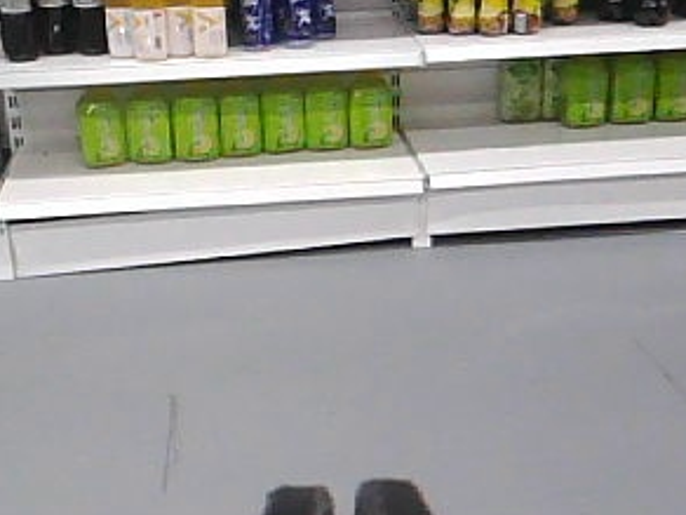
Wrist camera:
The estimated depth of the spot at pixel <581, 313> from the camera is 2.1 m.
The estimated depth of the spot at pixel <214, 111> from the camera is 2.5 m.
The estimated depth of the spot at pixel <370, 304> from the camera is 2.3 m.
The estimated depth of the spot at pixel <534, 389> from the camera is 1.9 m.
